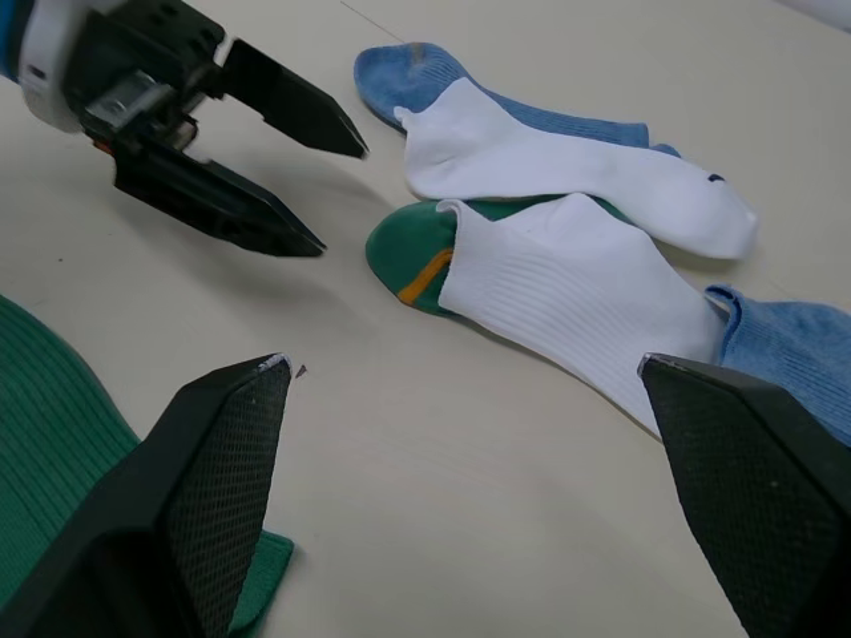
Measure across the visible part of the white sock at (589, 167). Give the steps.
Physical span ≈ 18.6 cm
Edges: (406, 129), (740, 199)
Apparent span = √((740 − 406)² + (199 − 129)²) = 341 px
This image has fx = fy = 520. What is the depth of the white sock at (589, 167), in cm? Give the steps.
Depth = focal length × physical span / apparent span = 520 × 18.6 / 341 = 28.4 cm
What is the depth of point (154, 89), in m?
0.188
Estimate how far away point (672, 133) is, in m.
0.346
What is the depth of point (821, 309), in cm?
24.5
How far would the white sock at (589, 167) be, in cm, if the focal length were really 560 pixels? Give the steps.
Depth = focal length × physical span / apparent span = 560 × 18.6 / 341 = 30.5 cm
